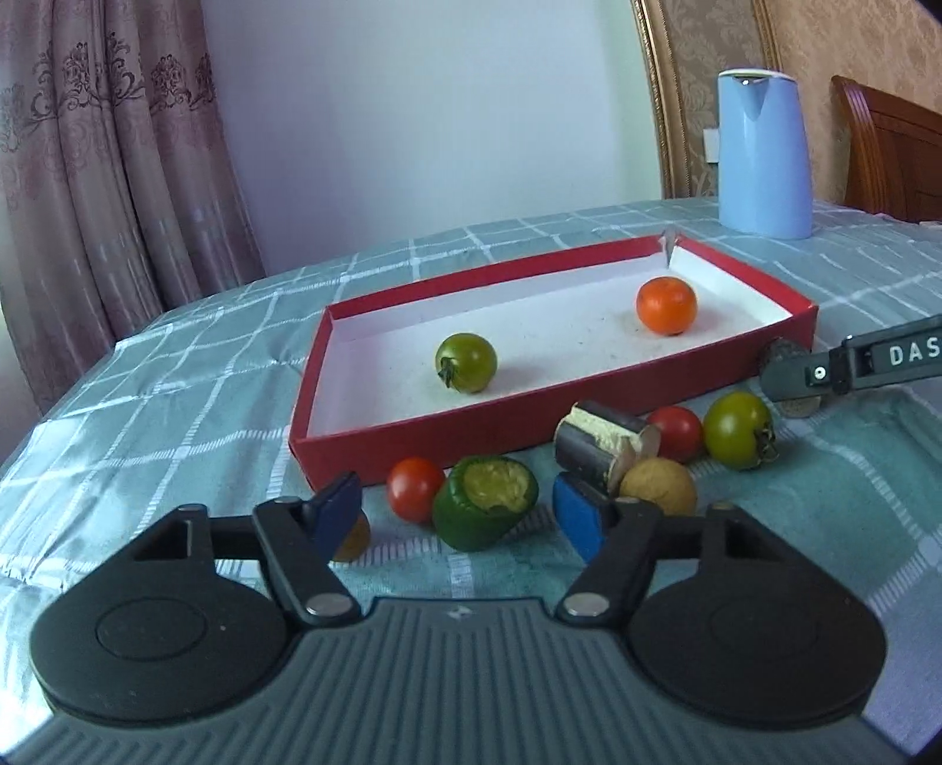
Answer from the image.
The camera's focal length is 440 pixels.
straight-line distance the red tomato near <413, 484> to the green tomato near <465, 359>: 3.5 inches
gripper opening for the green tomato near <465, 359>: 1.4 inches
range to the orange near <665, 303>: 10.3 inches
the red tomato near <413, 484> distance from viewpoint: 6.8 inches
